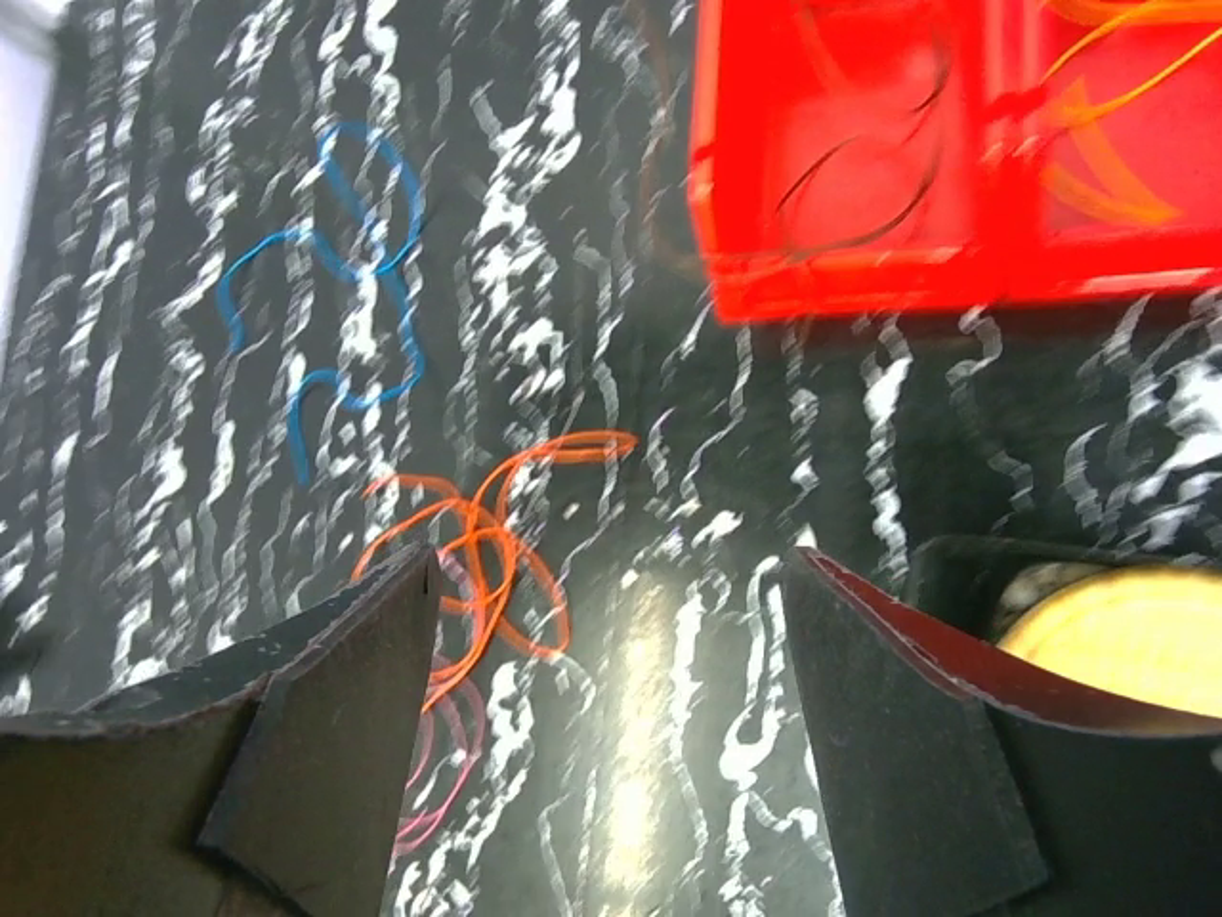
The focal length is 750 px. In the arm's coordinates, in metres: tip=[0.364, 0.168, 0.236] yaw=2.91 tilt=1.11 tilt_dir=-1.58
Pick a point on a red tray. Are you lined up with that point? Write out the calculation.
Red tray: pixel (892, 100)
Spot straight below the gripper: (807, 591)
Error right in the picture ≈ 0.056 m
Error up in the picture ≈ 0.231 m
Picture right, in the arm's axes = (cos(yaw), sin(yaw)) = (cos(2.91), sin(2.91)) = (-0.973, 0.230)
Picture up, in the arm's axes = (-sin(yaw), cos(yaw)) = (-0.230, -0.973)
Move = error right × picture right + error up × picture up = 0.056 × (-0.973, 0.230) + 0.231 × (-0.230, -0.973) = (-0.108, -0.212) m
New position = tip + move = (0.364, 0.168) + (-0.108, -0.212) = (0.256, -0.044) m
Length of the move = √((-0.108)² + (-0.212)²) = 0.238 m
Lined up (within 0.02 m)? 0.238 ≥ 0.02, so no
